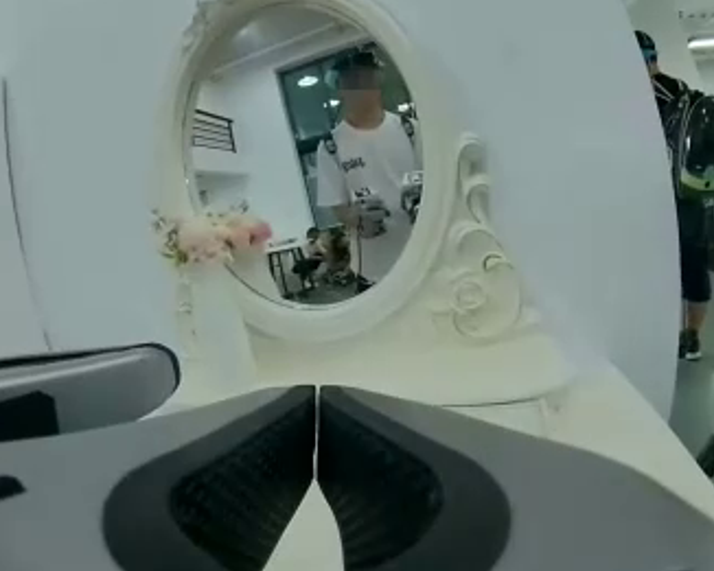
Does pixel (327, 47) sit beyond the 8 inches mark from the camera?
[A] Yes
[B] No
[A]
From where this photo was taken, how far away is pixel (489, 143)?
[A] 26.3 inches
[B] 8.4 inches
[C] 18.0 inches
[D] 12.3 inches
[C]
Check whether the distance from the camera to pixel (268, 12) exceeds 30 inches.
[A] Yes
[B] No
[B]
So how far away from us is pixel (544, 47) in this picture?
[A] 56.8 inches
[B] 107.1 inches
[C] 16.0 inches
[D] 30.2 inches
[C]
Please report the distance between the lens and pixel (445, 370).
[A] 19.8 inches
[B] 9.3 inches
[A]
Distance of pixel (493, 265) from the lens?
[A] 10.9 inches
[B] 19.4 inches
[B]
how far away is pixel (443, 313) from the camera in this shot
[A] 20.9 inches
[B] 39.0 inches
[A]
